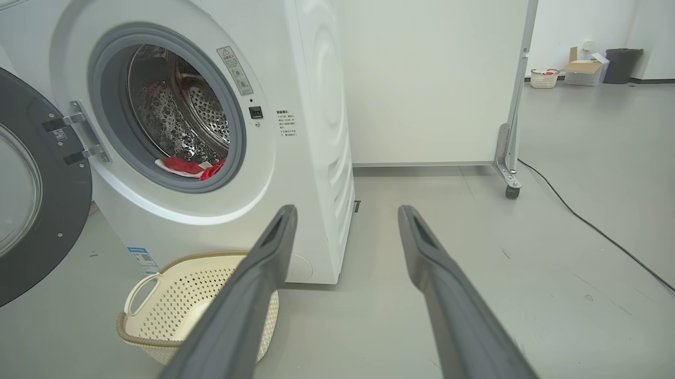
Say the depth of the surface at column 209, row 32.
around 386 mm

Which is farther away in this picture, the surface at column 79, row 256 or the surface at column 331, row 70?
the surface at column 79, row 256

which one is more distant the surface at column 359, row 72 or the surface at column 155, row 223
the surface at column 359, row 72

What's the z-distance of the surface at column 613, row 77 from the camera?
around 1916 mm

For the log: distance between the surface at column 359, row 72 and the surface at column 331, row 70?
around 322 mm

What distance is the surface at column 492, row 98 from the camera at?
around 853 mm

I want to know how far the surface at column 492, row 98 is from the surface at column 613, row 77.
around 2101 mm

